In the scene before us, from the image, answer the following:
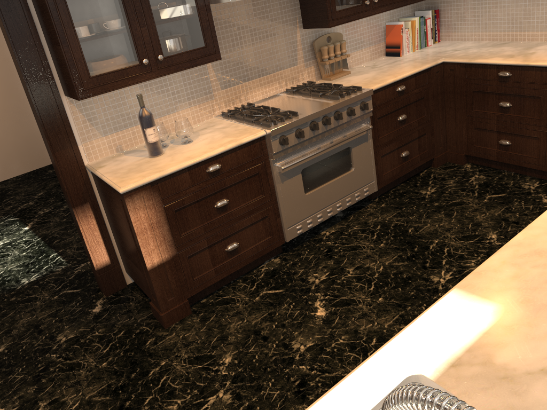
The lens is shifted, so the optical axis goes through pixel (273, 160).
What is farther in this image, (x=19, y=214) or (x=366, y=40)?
(x=19, y=214)

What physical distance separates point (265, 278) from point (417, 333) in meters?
1.92

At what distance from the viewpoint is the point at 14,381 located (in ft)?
8.38

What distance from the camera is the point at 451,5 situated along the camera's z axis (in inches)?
167

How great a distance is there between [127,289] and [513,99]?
10.1ft

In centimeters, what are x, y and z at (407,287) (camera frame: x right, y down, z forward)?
(77, 73, 270)

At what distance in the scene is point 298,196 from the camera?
10.4 ft

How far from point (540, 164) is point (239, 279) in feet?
7.72

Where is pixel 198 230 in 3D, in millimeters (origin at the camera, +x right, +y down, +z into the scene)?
(-439, 412, 2759)

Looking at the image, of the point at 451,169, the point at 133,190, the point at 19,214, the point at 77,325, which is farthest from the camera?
the point at 19,214

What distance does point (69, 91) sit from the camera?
2.61 metres

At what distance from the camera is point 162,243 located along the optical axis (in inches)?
103

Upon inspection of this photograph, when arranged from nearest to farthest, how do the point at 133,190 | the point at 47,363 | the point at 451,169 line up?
the point at 133,190
the point at 47,363
the point at 451,169

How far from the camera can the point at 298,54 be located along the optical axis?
12.1 feet

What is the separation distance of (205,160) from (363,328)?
1.25 meters

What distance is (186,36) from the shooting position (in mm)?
2801

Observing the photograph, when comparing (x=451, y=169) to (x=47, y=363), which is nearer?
(x=47, y=363)

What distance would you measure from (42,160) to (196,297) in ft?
13.4

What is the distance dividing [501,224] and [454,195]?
50cm

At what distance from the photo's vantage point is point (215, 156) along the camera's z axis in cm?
273

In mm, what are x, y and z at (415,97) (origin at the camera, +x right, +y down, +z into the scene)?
(1121, -493, 3715)

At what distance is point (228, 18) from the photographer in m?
3.27

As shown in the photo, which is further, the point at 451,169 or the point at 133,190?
the point at 451,169
